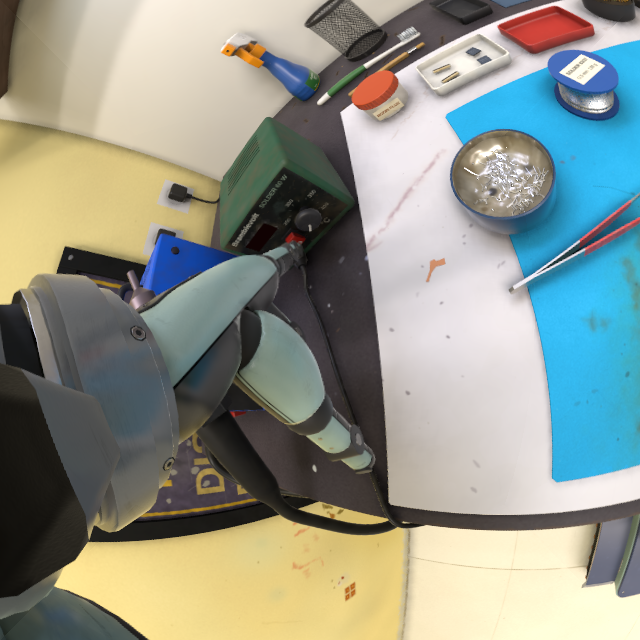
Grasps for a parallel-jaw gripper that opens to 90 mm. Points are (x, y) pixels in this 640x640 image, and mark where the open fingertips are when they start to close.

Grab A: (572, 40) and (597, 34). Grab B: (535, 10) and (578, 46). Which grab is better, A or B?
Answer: B

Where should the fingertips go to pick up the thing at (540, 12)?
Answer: [[563, 25], [593, 17]]

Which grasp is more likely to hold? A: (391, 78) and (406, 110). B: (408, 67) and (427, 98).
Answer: A

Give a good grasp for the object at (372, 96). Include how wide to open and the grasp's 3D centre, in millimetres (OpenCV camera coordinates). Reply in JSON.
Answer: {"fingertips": [[360, 121], [412, 79]], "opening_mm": 74, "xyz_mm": [66, -222, 207]}

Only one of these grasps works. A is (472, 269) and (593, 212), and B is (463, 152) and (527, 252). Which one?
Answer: B

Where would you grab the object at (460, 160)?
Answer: [[448, 209], [568, 170]]

